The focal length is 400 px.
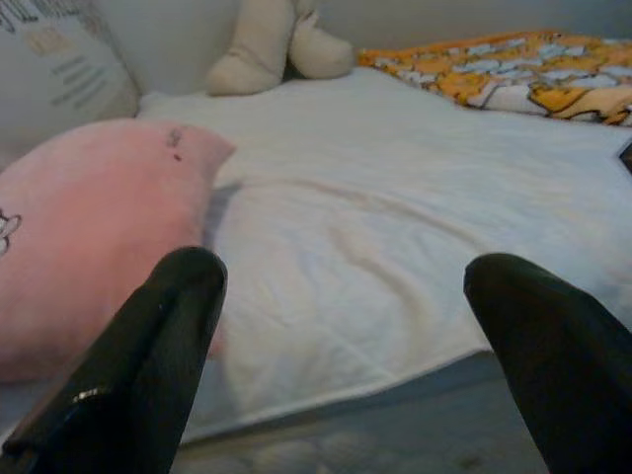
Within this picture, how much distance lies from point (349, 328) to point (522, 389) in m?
0.31

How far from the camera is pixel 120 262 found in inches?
12.18

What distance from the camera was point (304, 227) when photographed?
20.33 inches

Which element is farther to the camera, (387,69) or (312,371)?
(387,69)

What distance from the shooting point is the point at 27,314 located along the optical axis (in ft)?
0.94

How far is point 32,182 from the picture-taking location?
37.1 centimetres

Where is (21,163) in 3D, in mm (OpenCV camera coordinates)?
(-309, -78, 415)

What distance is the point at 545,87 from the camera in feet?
2.58

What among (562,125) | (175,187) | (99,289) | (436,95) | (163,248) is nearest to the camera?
(99,289)

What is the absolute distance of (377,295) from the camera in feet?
1.34

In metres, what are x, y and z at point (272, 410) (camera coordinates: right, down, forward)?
(-0.043, 0.155, 0.363)

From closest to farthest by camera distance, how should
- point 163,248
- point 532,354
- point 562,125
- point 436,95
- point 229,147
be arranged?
point 532,354 < point 163,248 < point 229,147 < point 562,125 < point 436,95

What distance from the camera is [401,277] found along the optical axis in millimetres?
426

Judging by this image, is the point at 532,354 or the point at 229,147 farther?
the point at 229,147

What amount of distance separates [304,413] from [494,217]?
325mm

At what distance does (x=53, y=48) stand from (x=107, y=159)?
52.4cm

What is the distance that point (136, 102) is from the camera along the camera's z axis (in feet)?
3.80

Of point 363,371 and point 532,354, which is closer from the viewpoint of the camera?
point 532,354

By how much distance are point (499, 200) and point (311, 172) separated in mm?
288

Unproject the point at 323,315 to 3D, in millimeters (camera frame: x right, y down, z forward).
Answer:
(4, 76, 395)

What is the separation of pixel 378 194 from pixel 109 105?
677 millimetres

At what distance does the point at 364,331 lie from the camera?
385mm

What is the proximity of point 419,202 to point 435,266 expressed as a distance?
0.13 metres
